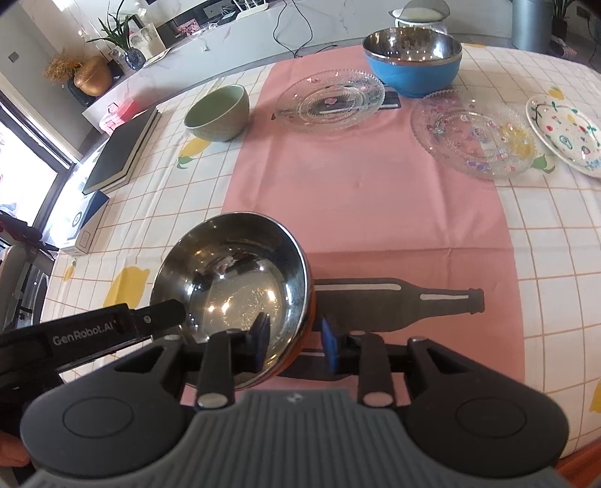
Estimate the camera's range to pixel (202, 252). In centimetres, please. Answer in a sentence.
In this image, the depth of pixel (202, 252) is roughly 19.8 cm.
how much deeper in the frame is pixel (337, 161) than pixel (514, 317)
In centimetres, please. Answer in a sentence.
Behind pixel (514, 317), at a greater camera distance, sits pixel (337, 161), by 12.0 cm.
Under 50 cm from the camera, pixel (474, 161)? True or false?
True.
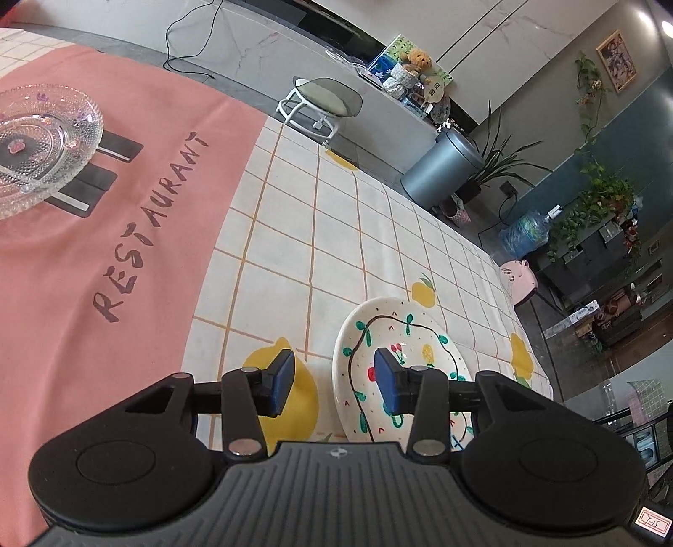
Estimate the camera's range to pixel (321, 333). In centimetres, please. Answer in a sentence.
In this image, the depth of pixel (321, 333) is roughly 19.9 cm.
how much deeper in the frame is pixel (581, 365) than pixel (385, 124)
In centimetres, please. Answer in a sentence.
Behind pixel (385, 124), at a greater camera distance, sits pixel (581, 365), by 91.9 cm.
Under 10 cm from the camera, pixel (427, 424)? True or false?
True.
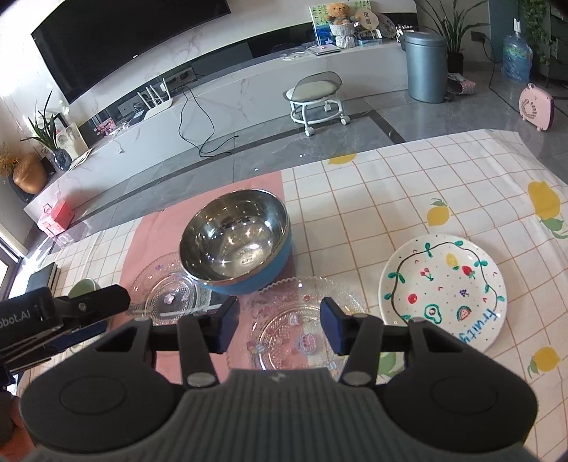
Estimate the camera's range to pixel (411, 81). In centimetres, please. Answer in a sentence.
In this image, the depth of pixel (411, 81) is roughly 115.4 cm.
how much deeper in the frame is pixel (370, 330) than pixel (447, 395)
In centimetres, please. Answer in a sentence.
Behind pixel (447, 395), at a greater camera distance, sits pixel (370, 330), by 3.7 cm.
Under 10 cm from the camera, pixel (432, 285)? True or false?
False.
